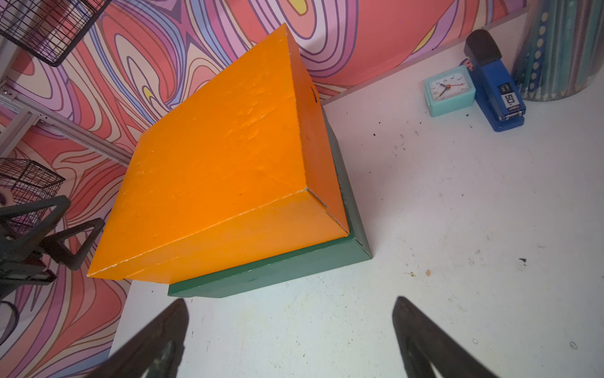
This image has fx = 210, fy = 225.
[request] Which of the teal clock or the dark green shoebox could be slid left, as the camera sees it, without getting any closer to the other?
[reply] The dark green shoebox
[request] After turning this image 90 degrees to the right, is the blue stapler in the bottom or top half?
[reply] Bottom
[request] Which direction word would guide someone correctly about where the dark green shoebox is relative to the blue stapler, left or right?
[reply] Left
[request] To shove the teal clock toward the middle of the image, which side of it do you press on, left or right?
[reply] Right
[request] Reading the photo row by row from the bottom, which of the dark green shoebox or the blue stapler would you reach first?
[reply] The dark green shoebox
